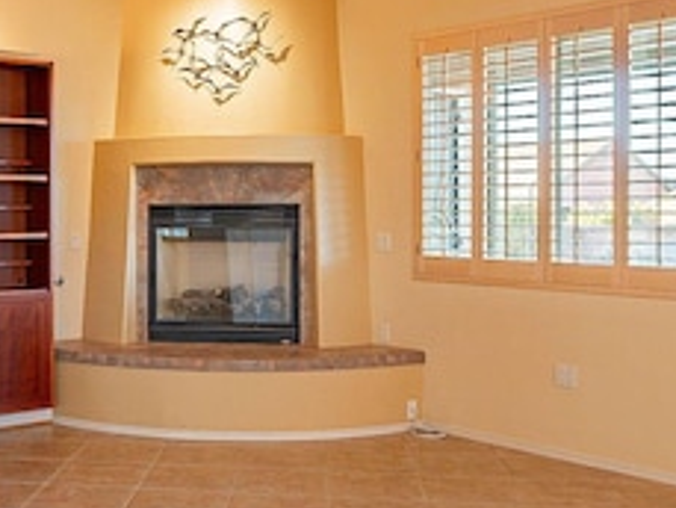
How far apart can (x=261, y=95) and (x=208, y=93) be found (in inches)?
14.0

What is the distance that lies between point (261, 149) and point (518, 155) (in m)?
1.61

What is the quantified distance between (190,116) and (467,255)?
200 centimetres

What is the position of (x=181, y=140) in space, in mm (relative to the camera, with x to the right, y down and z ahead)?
(-1033, -748, 6548)

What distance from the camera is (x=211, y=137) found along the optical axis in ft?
21.7

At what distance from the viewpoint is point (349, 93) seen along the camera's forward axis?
6.84m

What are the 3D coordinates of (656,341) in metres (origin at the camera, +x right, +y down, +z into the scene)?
(1.58, 0.43, 5.53)

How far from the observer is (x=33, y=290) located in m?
6.26

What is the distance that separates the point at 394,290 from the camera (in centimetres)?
669

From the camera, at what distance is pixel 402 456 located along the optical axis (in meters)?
5.88

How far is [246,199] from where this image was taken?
670cm

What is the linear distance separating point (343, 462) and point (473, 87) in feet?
7.63

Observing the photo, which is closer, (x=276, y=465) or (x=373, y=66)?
(x=276, y=465)

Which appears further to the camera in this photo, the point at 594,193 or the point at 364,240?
the point at 364,240

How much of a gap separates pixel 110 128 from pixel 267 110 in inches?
43.6

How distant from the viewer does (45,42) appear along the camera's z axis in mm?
6470

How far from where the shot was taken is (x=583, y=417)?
584 cm

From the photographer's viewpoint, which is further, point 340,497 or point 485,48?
point 485,48

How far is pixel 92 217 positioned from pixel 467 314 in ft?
8.29

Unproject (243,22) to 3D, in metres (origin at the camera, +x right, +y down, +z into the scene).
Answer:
(-0.63, -1.54, 6.62)

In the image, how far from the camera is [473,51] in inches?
244
